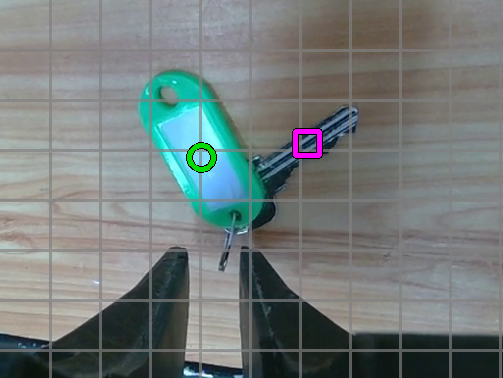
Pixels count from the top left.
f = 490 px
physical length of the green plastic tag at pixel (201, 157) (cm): 4.9
